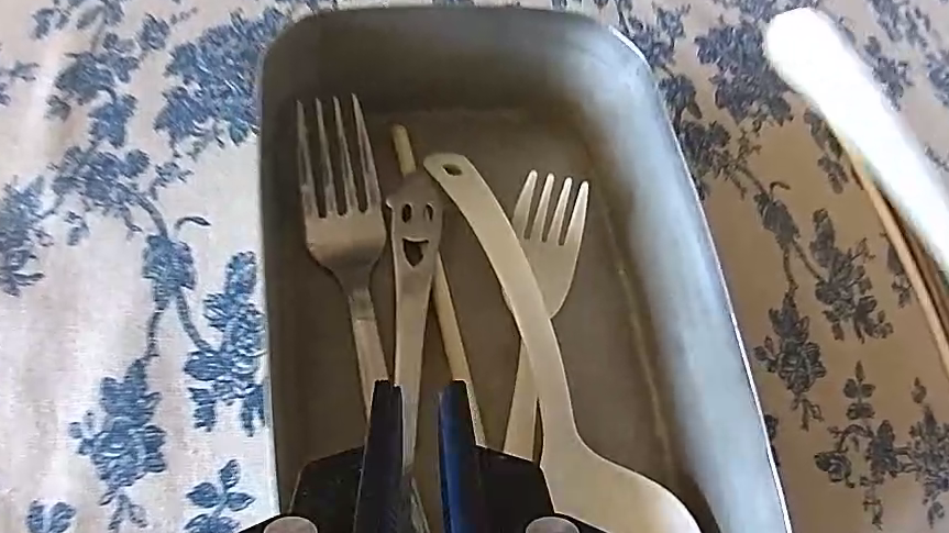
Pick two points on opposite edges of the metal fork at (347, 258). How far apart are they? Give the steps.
Physical span ≈ 9.4 cm
Edge pixels: (332, 99), (360, 385)
Span in the image = √((360 − 332)² + (385 − 99)²) = 287 px
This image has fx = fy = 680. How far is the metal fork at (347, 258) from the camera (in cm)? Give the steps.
Depth = focal length × physical span / span in the image = 680 × 9.4 / 287 = 22.3 cm
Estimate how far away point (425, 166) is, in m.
0.232
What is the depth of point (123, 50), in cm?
25.2
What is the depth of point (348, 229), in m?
0.219
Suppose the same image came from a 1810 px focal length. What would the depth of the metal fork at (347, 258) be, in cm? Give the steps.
Depth = focal length × physical span / span in the image = 1810 × 9.4 / 287 = 59.3 cm
